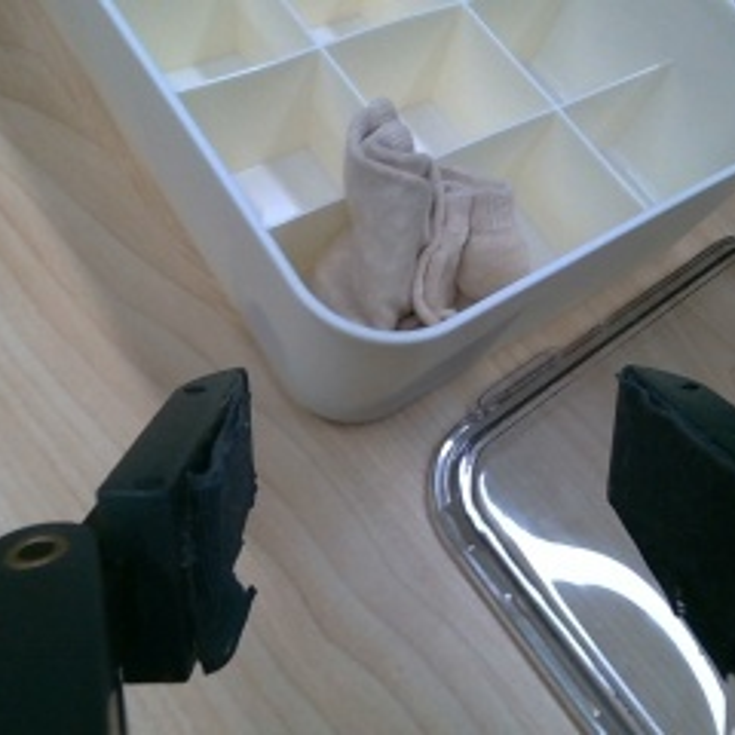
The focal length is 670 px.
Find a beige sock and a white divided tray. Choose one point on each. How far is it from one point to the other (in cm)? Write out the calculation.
Beige sock: at (365, 271), depth ≈ 18.8 cm
White divided tray: at (617, 102), depth ≈ 25.3 cm
Gap across the image ≈ 12.0 cm
Depth gap = 25.3 - 18.8 = 6.5 cm
Total distance = √(gap across the image² + depth gap²) = √(12.0² + 6.5²) = 13.6 cm
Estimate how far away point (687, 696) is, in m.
0.21
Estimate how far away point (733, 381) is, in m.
0.26
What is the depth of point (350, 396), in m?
0.19
